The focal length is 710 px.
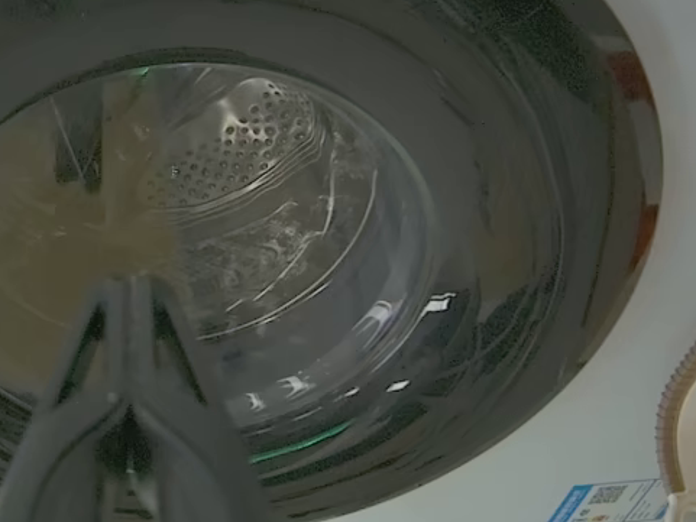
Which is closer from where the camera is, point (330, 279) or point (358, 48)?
point (358, 48)

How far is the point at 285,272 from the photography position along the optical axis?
492mm

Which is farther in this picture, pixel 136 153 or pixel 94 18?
pixel 136 153

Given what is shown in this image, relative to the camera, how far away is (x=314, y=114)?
1.314 ft

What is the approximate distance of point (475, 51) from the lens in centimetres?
34.2

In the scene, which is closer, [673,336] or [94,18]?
[94,18]

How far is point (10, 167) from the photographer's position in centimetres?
35.9

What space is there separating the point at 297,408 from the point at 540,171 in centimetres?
23.7

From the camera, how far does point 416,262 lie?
17.96 inches

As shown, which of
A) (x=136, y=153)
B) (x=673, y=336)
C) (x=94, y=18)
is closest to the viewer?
(x=94, y=18)

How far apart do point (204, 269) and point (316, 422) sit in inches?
5.53

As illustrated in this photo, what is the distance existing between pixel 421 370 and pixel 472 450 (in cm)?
7.9

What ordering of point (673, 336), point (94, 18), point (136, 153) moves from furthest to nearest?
point (673, 336), point (136, 153), point (94, 18)

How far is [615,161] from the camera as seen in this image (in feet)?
1.343

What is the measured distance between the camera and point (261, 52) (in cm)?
32.0

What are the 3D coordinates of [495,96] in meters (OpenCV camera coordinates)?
(0.064, -0.076, 0.362)

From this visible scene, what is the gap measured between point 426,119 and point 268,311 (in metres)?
0.197

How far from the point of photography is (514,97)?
364 millimetres

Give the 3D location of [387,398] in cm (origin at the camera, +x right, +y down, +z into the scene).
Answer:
(2.4, 9.3, 51.5)

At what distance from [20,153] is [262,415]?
0.272 m

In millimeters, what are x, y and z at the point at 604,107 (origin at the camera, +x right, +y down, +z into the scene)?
(116, -73, 389)

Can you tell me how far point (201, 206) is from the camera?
44.7 centimetres

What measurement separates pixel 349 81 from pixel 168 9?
0.093m
